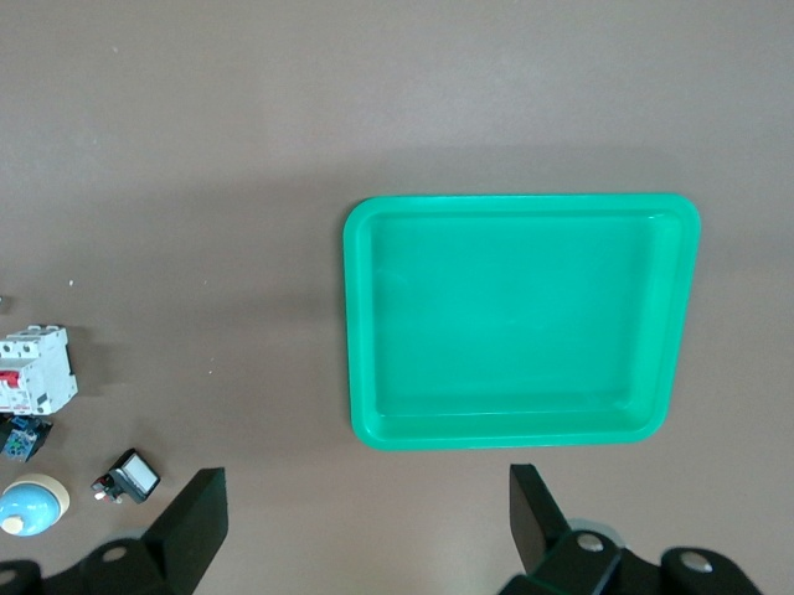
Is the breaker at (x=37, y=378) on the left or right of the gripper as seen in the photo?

It's left for the breaker at (x=37, y=378).

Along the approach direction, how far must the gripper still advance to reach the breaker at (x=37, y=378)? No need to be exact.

Close to 0.28 m.

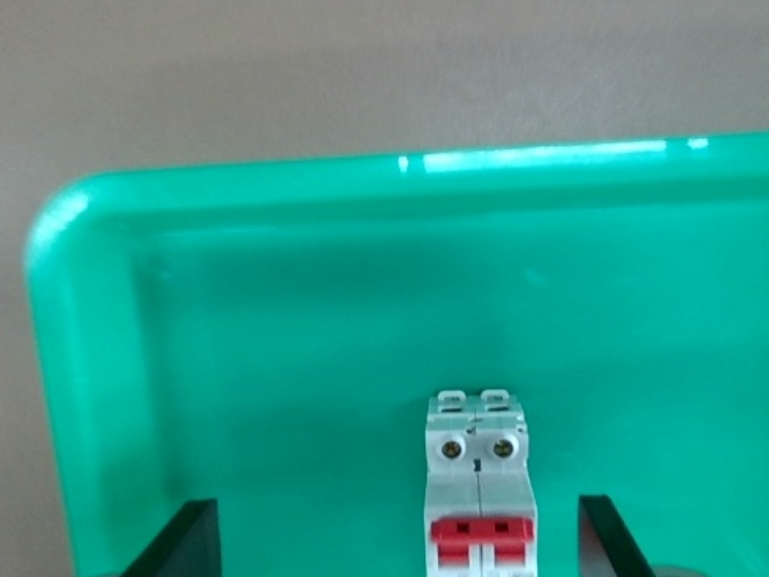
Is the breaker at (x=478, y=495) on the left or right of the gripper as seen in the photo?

It's right for the breaker at (x=478, y=495).

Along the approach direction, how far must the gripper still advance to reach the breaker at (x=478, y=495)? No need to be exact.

Close to 0.03 m.

